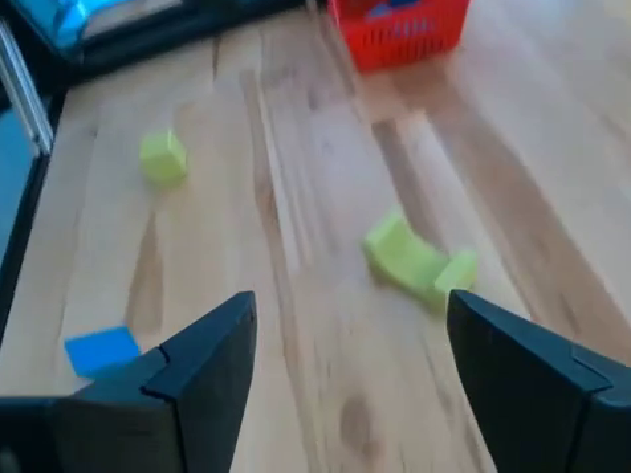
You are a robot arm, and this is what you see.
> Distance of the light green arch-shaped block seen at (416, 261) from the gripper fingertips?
About 160 mm from the light green arch-shaped block seen at (416, 261).
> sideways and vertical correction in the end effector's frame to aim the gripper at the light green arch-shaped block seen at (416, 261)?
To center the light green arch-shaped block seen at (416, 261) on the tool axis, the gripper moves 51 mm to the right and 51 mm down.
